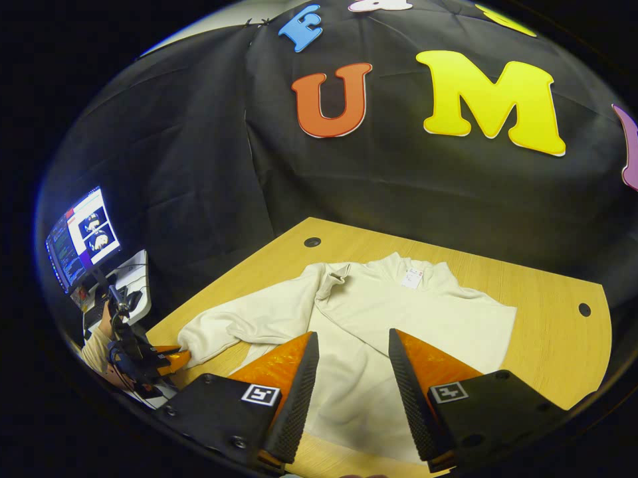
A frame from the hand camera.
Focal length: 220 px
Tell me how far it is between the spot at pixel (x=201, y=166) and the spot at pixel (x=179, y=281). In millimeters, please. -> 701 millimetres
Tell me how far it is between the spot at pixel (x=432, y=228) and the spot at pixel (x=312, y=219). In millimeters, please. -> 484 millimetres
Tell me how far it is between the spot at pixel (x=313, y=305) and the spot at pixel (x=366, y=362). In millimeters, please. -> 190 millimetres
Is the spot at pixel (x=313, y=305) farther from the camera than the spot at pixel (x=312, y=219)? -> no
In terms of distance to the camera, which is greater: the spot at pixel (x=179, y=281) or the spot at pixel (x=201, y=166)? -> the spot at pixel (x=179, y=281)
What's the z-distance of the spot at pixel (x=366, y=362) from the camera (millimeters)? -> 274 millimetres
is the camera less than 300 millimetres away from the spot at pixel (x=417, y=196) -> no
